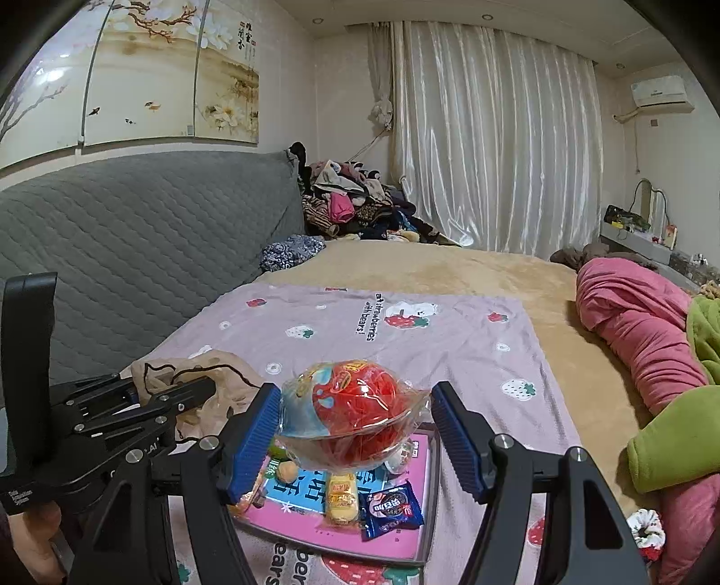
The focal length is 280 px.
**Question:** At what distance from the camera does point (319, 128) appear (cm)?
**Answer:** 220.8

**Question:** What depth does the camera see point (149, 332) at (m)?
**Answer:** 0.655

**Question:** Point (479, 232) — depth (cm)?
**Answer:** 221.1

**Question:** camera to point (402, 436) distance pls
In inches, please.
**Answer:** 4.1

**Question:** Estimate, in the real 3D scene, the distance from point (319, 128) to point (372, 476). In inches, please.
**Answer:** 109.4

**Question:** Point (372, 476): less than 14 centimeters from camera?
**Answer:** no

